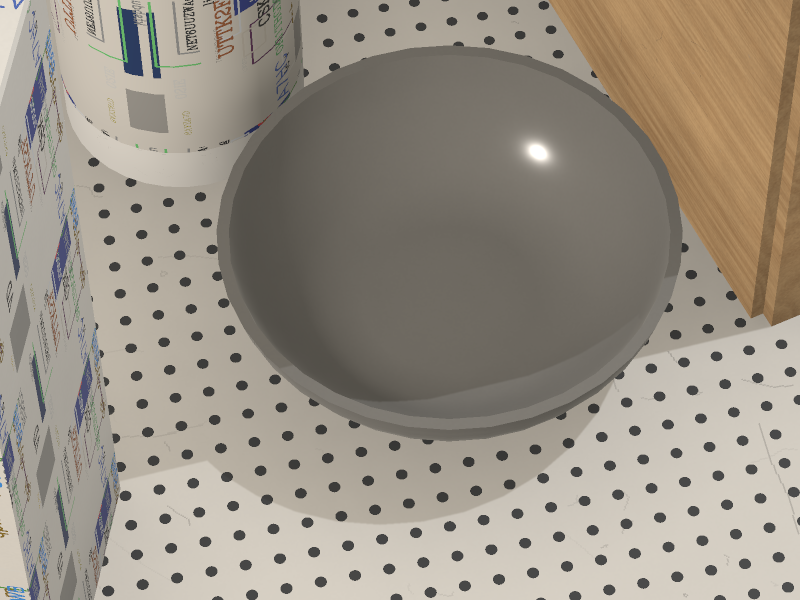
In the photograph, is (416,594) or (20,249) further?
(416,594)

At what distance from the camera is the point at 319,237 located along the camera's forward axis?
887 mm

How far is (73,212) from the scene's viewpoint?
75.2 centimetres

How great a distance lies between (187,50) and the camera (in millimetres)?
858

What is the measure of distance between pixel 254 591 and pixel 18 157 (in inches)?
7.23

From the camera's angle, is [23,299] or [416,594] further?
[416,594]

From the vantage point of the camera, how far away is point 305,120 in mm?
882

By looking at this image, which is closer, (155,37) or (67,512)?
(67,512)

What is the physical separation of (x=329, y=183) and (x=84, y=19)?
78mm

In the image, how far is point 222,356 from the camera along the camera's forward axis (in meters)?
0.88

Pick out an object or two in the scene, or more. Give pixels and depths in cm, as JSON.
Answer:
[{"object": "bowl", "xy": [449, 241], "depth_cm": 89.0}]

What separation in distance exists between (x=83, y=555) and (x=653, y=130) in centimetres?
18.9

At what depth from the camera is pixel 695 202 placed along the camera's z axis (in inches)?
34.93

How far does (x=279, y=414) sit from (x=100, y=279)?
0.201 feet

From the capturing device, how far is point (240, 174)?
866mm

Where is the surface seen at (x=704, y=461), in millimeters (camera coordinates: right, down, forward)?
(74, 39, 858)

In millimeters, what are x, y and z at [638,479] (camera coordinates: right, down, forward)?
(58, 44, 856)

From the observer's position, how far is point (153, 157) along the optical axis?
0.90 metres
